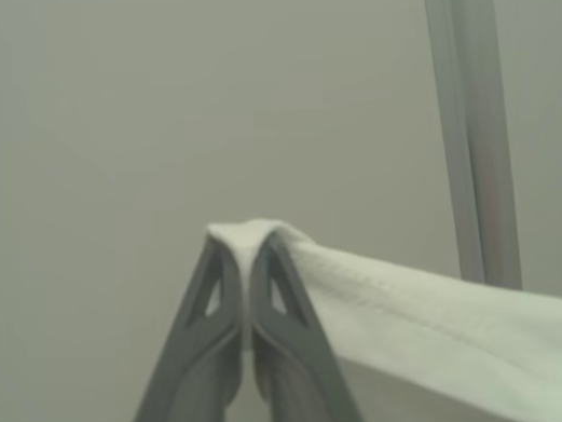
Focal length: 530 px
1. The spot at (x=76, y=38) nearer to the lens than the spot at (x=341, y=94)?
A: No
B: Yes
B
2. Does the spot at (x=392, y=177) or the spot at (x=211, y=9) sit farther from the camera?
A: the spot at (x=392, y=177)
B: the spot at (x=211, y=9)
A
3. Estimate depth: the spot at (x=168, y=32).
A: 11.0 centimeters
B: 23.6 centimeters
C: 34.6 centimeters
D: 16.1 centimeters
C
4. Camera distance of the spot at (x=68, y=327)?
A: 114.6 centimeters
B: 19.8 centimeters
C: 35.5 centimeters
D: 63.8 centimeters
C
5. Say the depth of the spot at (x=314, y=4).
A: 154.5 centimeters
B: 37.0 centimeters
C: 75.6 centimeters
D: 18.1 centimeters
B
